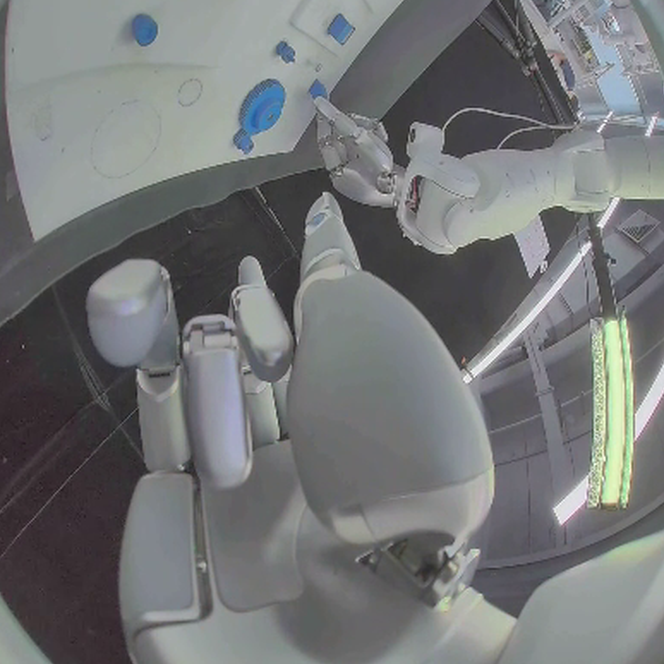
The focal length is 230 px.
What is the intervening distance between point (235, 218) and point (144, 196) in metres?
0.635

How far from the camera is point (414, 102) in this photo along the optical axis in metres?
0.592

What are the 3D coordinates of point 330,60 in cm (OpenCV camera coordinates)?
(0.2, -29.1, 22.5)

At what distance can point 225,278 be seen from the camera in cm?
72.8

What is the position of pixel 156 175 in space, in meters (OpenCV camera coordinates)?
(-0.179, -0.124, 0.172)

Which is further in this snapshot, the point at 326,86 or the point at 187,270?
the point at 187,270

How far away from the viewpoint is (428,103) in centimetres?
58.6

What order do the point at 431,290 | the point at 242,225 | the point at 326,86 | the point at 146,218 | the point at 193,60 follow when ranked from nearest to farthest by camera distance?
the point at 193,60 → the point at 146,218 → the point at 326,86 → the point at 242,225 → the point at 431,290

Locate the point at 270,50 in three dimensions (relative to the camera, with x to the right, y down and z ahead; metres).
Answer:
(-0.058, -0.218, 0.152)

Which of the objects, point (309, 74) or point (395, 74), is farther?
point (395, 74)

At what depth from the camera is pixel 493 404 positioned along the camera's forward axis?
2530 millimetres

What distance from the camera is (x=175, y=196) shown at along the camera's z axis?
0.226 m

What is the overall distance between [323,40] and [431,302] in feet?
3.424

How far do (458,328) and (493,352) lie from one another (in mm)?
1379

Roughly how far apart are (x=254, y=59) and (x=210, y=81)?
0.049 metres

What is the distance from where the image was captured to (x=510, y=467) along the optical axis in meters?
2.358

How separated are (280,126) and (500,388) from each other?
3258mm

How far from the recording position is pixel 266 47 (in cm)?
14.5

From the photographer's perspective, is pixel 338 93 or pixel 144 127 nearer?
pixel 144 127

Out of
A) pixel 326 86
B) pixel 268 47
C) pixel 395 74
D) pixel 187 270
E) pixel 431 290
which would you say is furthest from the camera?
pixel 431 290

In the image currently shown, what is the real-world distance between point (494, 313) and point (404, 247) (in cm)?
59.4

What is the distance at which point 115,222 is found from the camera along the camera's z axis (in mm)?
164

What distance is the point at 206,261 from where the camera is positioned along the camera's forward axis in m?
0.679
